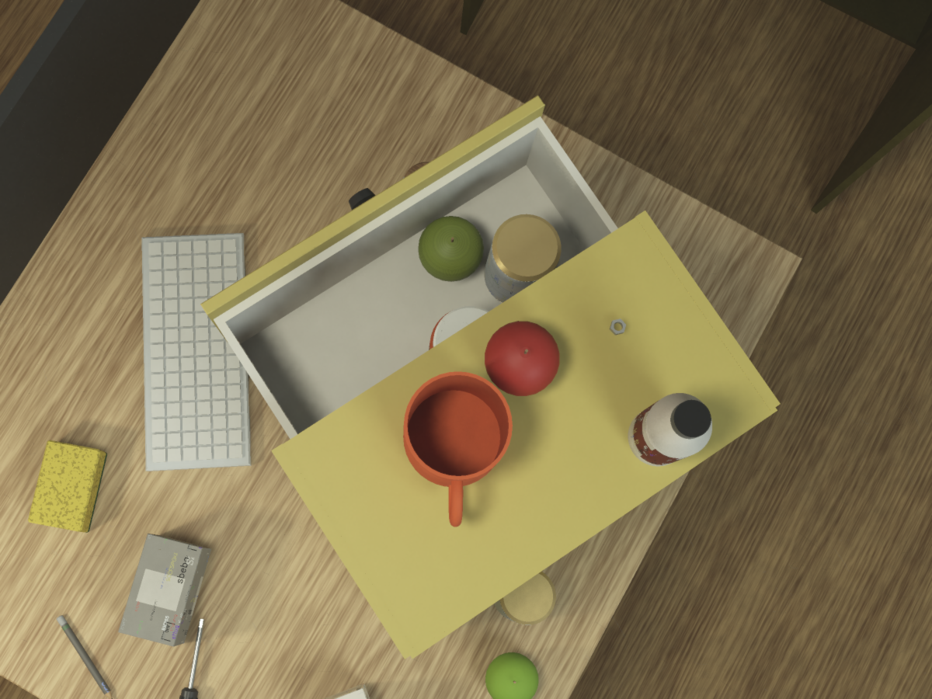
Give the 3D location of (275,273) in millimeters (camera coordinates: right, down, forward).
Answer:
(-175, -70, 1178)

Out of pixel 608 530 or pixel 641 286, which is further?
pixel 608 530

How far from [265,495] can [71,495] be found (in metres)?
0.234

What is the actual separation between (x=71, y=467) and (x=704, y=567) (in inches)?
52.67

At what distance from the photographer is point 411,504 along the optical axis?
3.710 ft

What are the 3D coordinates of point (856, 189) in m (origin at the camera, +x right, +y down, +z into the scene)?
(0.799, -0.328, 2.623)

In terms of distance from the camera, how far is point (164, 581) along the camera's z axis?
1.517m

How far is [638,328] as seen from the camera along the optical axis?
1169 mm

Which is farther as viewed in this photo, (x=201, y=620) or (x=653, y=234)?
(x=201, y=620)

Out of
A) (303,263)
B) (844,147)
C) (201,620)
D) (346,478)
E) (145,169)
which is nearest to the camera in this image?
(346,478)

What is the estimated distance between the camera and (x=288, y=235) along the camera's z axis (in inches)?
65.90

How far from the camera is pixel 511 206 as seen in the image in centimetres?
134.7

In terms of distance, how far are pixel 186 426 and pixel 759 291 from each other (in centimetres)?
76.4

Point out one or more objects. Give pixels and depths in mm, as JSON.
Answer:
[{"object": "nut", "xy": [620, 323], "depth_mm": 1164}, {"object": "bottle", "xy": [670, 429], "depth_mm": 1031}]

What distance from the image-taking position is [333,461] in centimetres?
113.4

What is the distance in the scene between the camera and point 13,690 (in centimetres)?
237.0

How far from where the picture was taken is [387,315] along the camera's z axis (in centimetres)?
132.0

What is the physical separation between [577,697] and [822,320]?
0.888 metres
